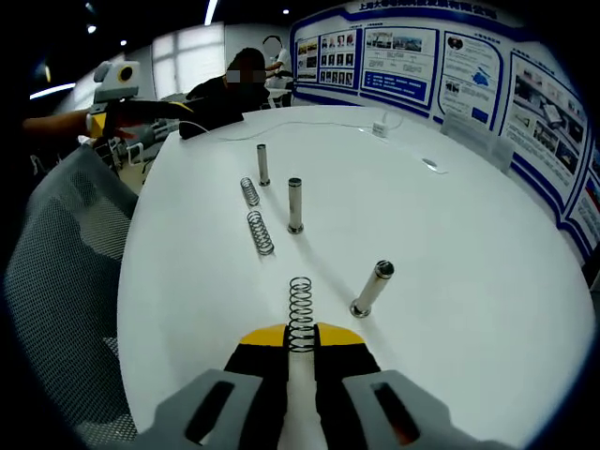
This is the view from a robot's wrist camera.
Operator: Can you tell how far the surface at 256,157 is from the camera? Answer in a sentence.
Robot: The z-distance from the camera to the surface at 256,157 is 34.1 cm.
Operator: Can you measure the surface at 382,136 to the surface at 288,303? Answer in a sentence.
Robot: The surface at 382,136 and the surface at 288,303 are 49.9 cm apart.
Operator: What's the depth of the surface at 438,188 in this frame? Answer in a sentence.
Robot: The surface at 438,188 lies at roughly 28.9 cm from the camera.
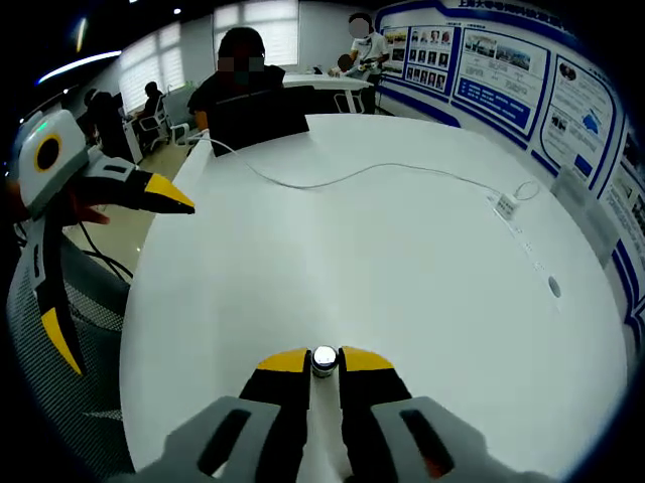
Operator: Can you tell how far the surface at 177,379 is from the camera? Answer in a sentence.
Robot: The z-distance from the camera to the surface at 177,379 is 12.4 cm.
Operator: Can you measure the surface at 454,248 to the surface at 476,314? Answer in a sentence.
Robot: The surface at 454,248 and the surface at 476,314 are 9.0 cm apart.
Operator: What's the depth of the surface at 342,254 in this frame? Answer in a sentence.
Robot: The surface at 342,254 lies at roughly 21.8 cm from the camera.
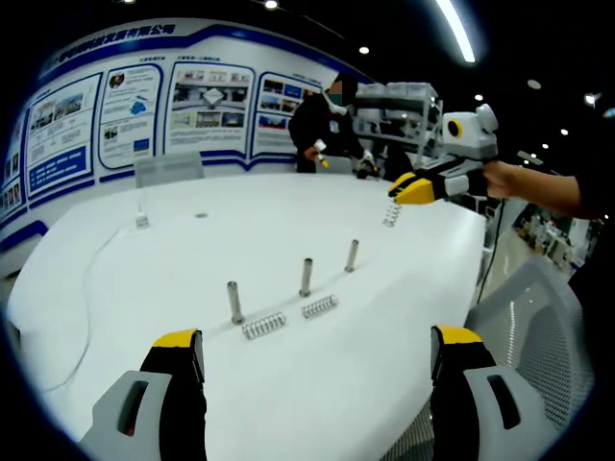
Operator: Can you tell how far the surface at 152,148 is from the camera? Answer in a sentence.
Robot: The z-distance from the camera to the surface at 152,148 is 138.0 cm.
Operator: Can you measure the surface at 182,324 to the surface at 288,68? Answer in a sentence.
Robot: The surface at 182,324 and the surface at 288,68 are 275.7 cm apart.
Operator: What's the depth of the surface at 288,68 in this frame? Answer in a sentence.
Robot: The surface at 288,68 lies at roughly 188.5 cm from the camera.
